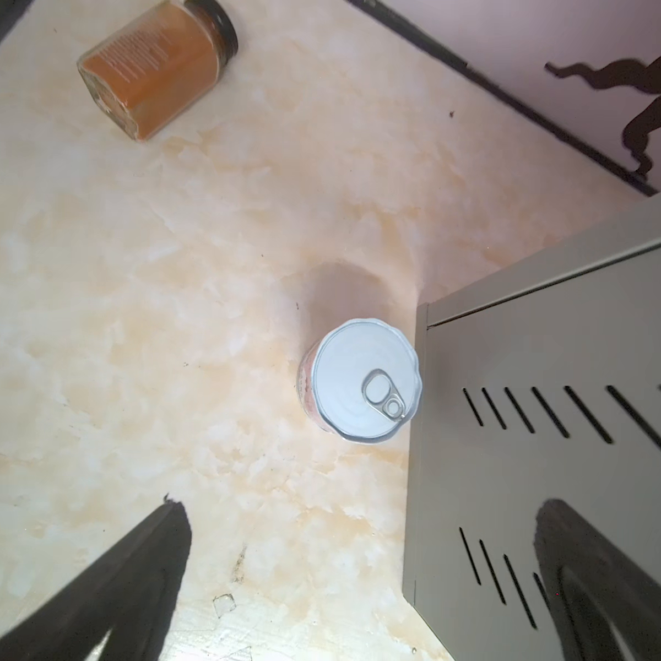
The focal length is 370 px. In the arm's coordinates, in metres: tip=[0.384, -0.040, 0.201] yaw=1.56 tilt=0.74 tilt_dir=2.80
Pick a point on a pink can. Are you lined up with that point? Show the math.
Pink can: pixel (364, 380)
Where the gripper would land if lowered vertically: (282, 451)
Error right in the image ≈ 0.045 m
Error up in the image ≈ 0.044 m
Image right, in the arm's axes = (cos(yaw), sin(yaw)) = (cos(1.56), sin(1.56)) = (0.011, 1.000)
Image up, in the arm's axes = (-sin(yaw), cos(yaw)) = (-1.000, 0.011)
Move = error right × image right + error up × image up = 0.045 × (0.011, 1.000) + 0.044 × (-1.000, 0.011) = (-0.044, 0.045) m
New position = tip + move = (0.384, -0.040) + (-0.044, 0.045) = (0.340, 0.005) m
Distance to move = √((-0.044)² + 0.045²) = 0.063 m
Lined up (within 0.02 m)? 0.063 ≥ 0.02, so no
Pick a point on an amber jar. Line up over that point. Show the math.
Amber jar: pixel (158, 69)
Where the gripper would land if lowered vertically: (282, 451)
Error right in the image ≈ -0.096 m
Error up in the image ≈ 0.237 m
Image right, in the arm's axes = (cos(yaw), sin(yaw)) = (cos(1.56), sin(1.56)) = (0.011, 1.000)
Image up, in the arm's axes = (-sin(yaw), cos(yaw)) = (-1.000, 0.011)
Move = error right × image right + error up × image up = -0.096 × (0.011, 1.000) + 0.237 × (-1.000, 0.011) = (-0.238, -0.093) m
New position = tip + move = (0.384, -0.040) + (-0.238, -0.093) = (0.146, -0.133) m
Distance to move = √((-0.238)² + (-0.093)²) = 0.256 m
Lined up before the move (within 0.02 m)? 0.256 ≥ 0.02, so no
